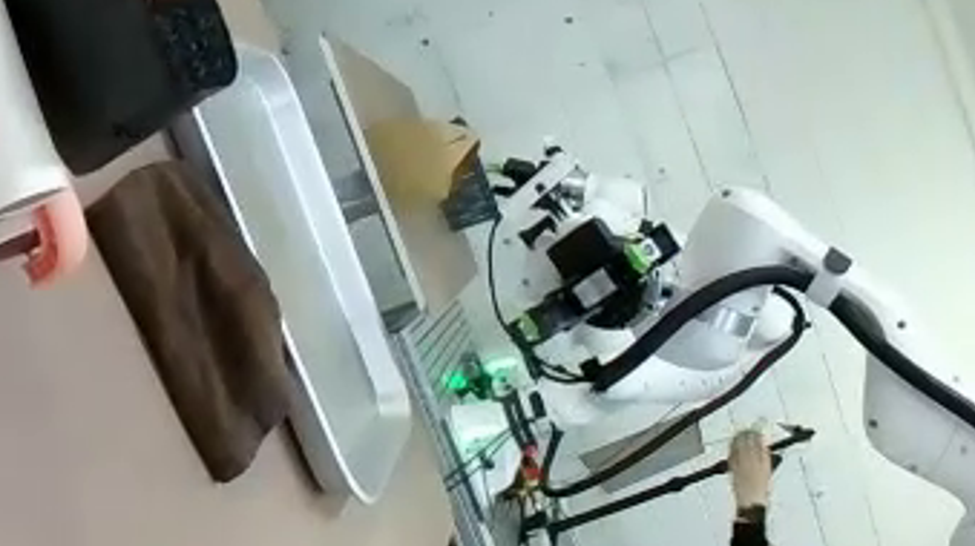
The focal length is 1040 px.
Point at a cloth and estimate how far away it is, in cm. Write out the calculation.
Location: (191, 283)
Edge pixels: (138, 169), (264, 434)
Apparent size = √((264 - 138)² + (434 - 169)²) = 293 px
Actual size ≈ 16.6 cm
Distance = focal length × actual size / apparent size = 1040 × 16.6 / 293 = 58.9 cm
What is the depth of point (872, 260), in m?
3.983
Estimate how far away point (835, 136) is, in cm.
393.9
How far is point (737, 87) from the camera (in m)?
3.969
